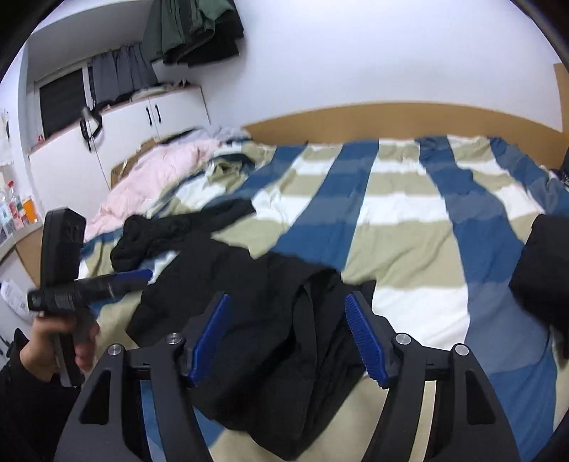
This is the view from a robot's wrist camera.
(1) Need to know the nearer one: the surface at column 333, row 317 or the surface at column 400, row 275.
Solution: Pretty sure it's the surface at column 333, row 317.
(2) is the surface at column 193, row 80 further away than 200 cm from cam
Solution: no
(3) At what distance from the camera does the surface at column 473, row 249 appear?
Solution: Depth: 20.7 cm.
(4) Does the surface at column 132, row 200 or the surface at column 372, row 331 sit farther from the camera?
Solution: The surface at column 132, row 200 is further away.
(5) If I'm looking through this camera, how far away is the surface at column 153, row 264?
Solution: Estimated at 39.1 cm.
(6) Distance of the surface at column 372, row 331 relative to the surface at column 153, row 264?
Solution: Best guess: 44.0 cm.
